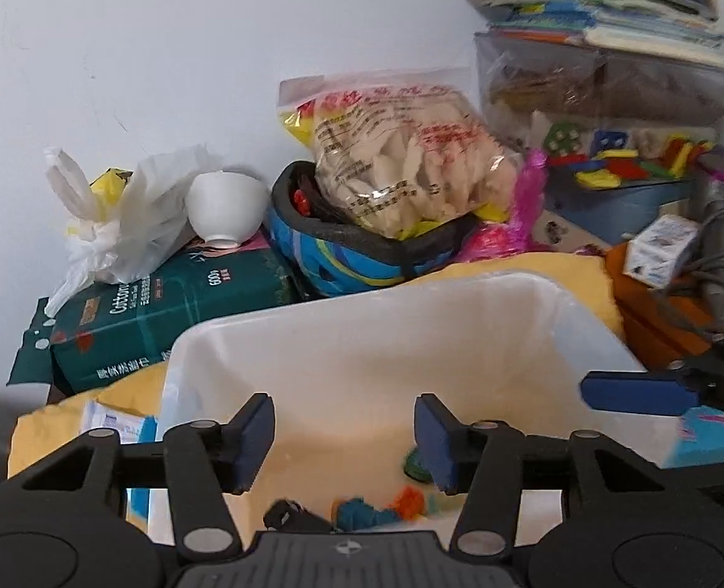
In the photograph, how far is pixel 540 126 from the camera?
507 millimetres

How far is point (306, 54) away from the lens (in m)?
0.52

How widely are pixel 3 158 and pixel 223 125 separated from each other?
0.956ft

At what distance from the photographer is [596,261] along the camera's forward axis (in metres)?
0.38

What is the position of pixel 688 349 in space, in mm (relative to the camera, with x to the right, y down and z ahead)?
(314, 51, 361)

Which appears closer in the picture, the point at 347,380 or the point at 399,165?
the point at 347,380

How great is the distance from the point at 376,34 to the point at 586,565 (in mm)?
608

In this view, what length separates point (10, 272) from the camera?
0.50 m

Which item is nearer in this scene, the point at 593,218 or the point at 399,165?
the point at 399,165

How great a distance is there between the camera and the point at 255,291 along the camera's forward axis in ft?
1.43

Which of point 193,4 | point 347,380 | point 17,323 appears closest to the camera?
point 347,380

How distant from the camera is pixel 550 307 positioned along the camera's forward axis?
31.1 centimetres

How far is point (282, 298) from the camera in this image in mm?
443

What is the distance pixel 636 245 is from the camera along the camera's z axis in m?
0.38

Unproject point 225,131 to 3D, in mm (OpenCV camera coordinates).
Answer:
(-167, -202, 530)

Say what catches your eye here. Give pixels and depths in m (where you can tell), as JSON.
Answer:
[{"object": "white plastic bag", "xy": [121, 219], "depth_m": 0.387}, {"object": "upturned white bowl", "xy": [226, 207], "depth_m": 0.466}, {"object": "black toy car", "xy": [291, 529]}, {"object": "white plastic bin", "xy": [561, 306], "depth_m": 0.300}, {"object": "dark green tissue pack", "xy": [158, 318], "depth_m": 0.406}]

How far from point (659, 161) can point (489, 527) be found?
1.878ft

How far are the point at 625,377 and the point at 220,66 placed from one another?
0.52m
